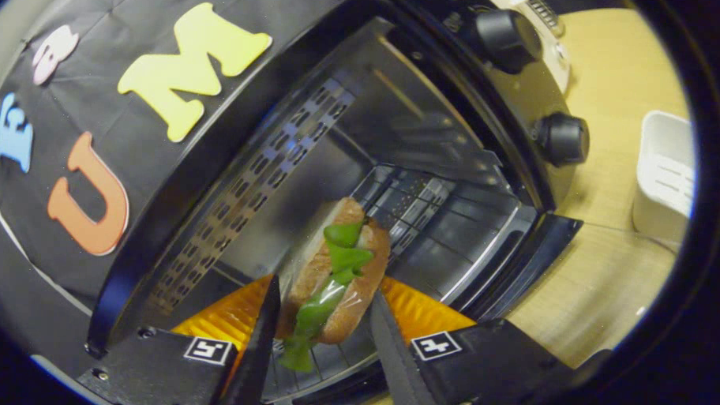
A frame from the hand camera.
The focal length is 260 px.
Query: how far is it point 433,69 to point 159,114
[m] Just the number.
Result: 0.633
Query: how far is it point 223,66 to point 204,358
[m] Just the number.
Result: 0.614
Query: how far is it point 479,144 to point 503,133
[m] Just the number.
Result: 0.021
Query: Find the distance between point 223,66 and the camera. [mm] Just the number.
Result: 436
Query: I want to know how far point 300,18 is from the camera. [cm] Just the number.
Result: 44.5
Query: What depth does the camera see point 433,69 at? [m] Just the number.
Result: 0.095
